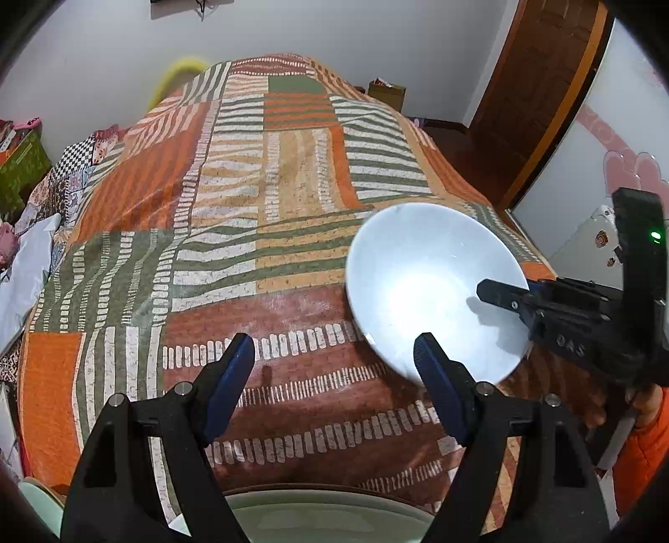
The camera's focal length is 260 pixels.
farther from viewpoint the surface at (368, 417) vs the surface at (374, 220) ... surface at (374, 220)
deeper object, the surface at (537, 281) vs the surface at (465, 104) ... surface at (465, 104)
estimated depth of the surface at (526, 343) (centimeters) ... 13.7
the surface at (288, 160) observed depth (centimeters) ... 30.0
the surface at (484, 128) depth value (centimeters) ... 162.5
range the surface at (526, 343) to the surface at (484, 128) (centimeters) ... 221.4
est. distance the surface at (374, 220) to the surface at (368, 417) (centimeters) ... 13.0
